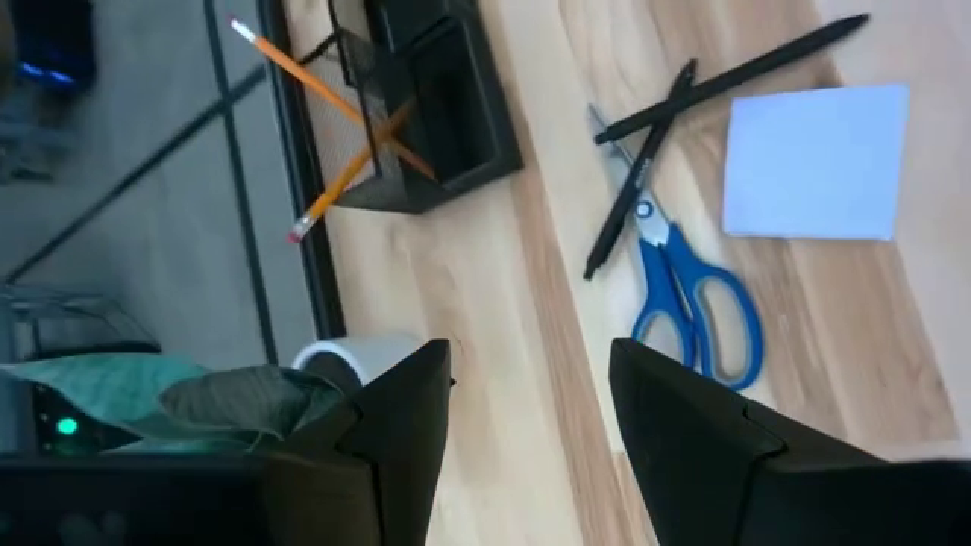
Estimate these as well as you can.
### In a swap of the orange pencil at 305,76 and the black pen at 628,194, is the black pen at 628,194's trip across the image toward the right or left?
left

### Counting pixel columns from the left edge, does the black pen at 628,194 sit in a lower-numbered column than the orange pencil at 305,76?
no

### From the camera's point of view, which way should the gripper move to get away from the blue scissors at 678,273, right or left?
left

